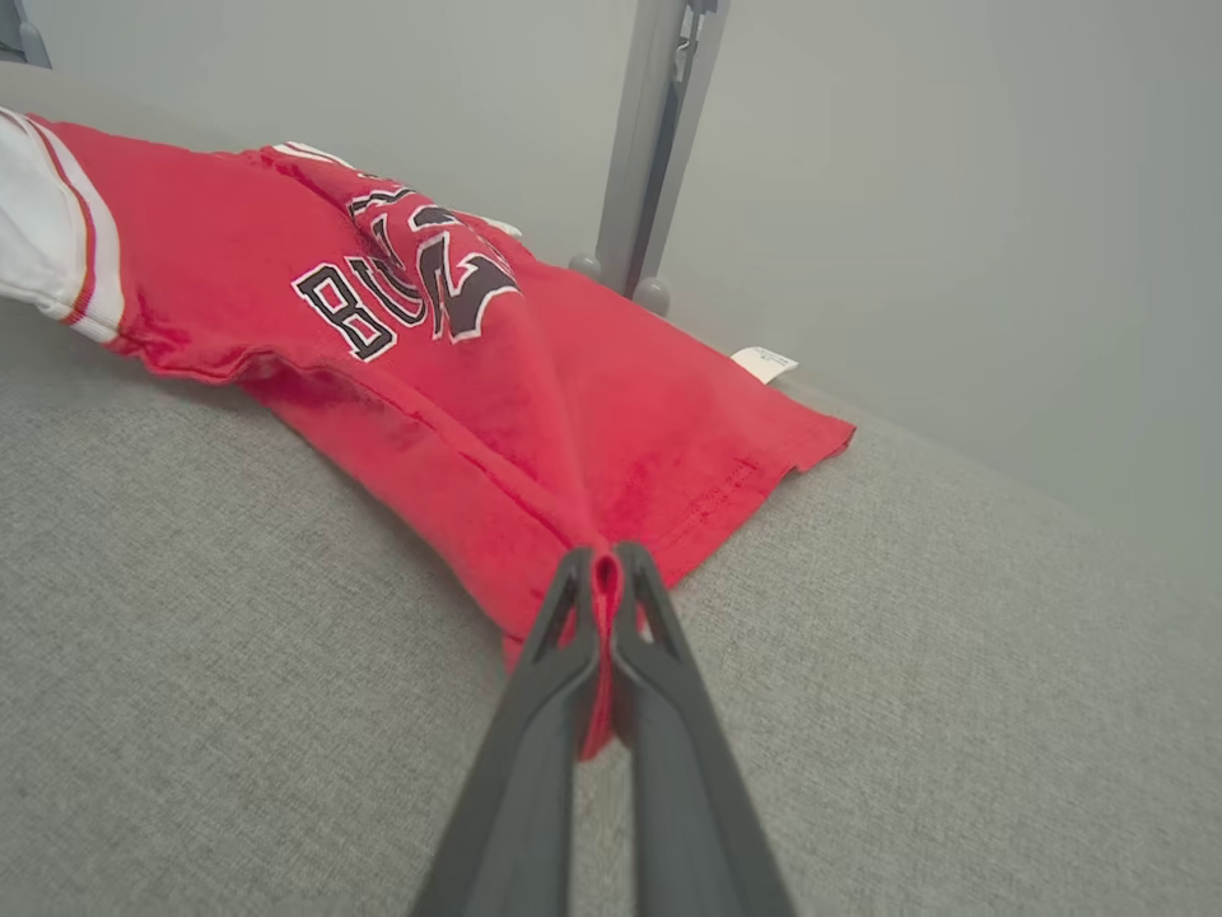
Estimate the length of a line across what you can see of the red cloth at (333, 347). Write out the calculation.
Real span ≈ 25.4 cm
Edges: (77, 204), (704, 556)
Span in the image = √((704 − 77)² + (556 − 204)²) = 719 px
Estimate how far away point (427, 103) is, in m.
0.622
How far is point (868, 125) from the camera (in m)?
0.463
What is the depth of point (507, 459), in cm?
18.8
